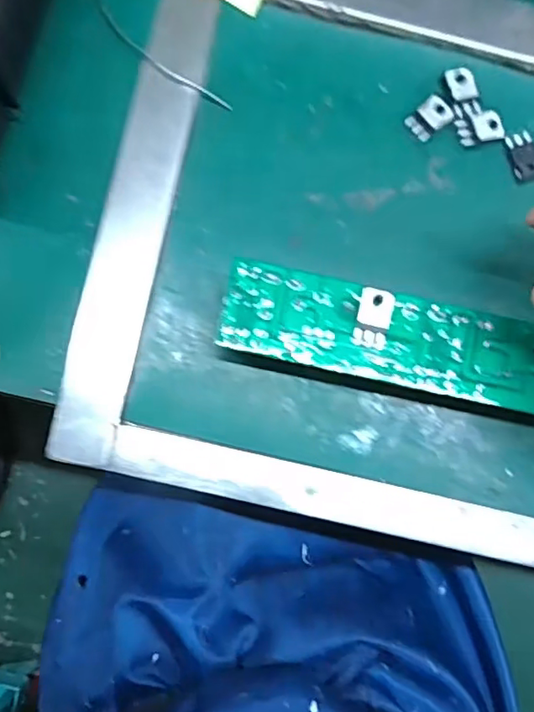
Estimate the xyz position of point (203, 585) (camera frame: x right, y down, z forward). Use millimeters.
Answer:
(-42, 152, 349)

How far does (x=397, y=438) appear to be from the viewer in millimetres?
289

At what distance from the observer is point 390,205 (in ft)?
1.01

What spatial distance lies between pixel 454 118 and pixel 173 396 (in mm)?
213

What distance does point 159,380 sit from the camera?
0.28m

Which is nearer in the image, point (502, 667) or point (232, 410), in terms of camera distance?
point (232, 410)

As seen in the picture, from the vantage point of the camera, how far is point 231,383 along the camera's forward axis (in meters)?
0.29

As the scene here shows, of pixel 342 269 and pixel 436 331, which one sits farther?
pixel 342 269

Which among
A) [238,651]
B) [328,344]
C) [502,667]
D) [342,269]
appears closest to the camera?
[328,344]

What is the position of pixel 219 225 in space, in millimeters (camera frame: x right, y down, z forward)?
(-25, -68, 300)

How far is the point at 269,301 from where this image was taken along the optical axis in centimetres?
26.8

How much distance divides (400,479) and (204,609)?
159mm

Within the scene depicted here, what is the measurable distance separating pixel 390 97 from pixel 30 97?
0.620ft

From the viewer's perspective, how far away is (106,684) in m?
0.36

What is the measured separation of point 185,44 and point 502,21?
0.17 metres

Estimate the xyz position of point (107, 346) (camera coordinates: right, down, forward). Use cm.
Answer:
(-8.1, -0.4, 27.9)

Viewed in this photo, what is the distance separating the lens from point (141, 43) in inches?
11.99

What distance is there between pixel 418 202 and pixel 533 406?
0.408 ft

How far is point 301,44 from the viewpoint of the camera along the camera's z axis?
31.6cm

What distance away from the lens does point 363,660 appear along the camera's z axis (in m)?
0.33

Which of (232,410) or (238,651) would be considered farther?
(238,651)

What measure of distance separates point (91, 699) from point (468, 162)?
1.387 feet

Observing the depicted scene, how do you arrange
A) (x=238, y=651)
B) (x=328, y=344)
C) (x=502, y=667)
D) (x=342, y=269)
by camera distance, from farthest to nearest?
(x=502, y=667)
(x=238, y=651)
(x=342, y=269)
(x=328, y=344)
